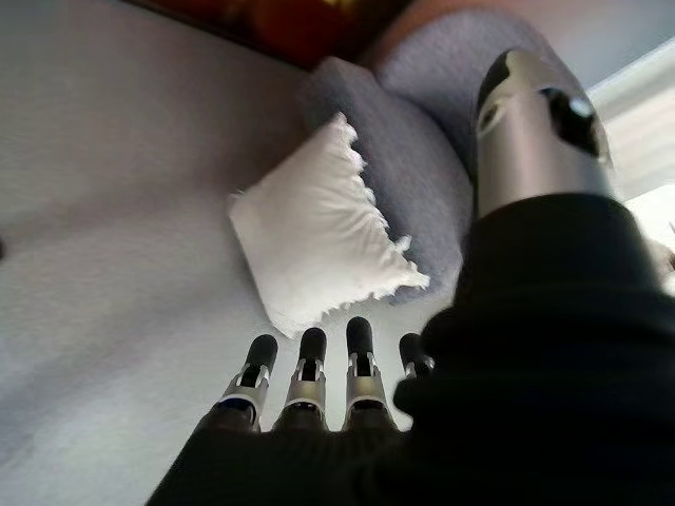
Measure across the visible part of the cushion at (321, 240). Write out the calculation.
Actual size ≈ 37.3 cm
Opposite edges: (284, 161), (351, 302)
Size in pixels = sqrt((351 - 284)^2 + (302 - 161)^2) = 156 px
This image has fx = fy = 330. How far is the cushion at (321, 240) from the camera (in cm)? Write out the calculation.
Depth = focal length * actual size / size in pixels = 330 * 37.3 / 156 = 78.9 cm
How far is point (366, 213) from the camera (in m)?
0.726
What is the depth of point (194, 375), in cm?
72.3
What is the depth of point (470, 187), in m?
1.204
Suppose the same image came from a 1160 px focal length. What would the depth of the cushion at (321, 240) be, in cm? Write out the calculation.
Depth = focal length * actual size / size in pixels = 1160 * 37.3 / 156 = 277.4 cm
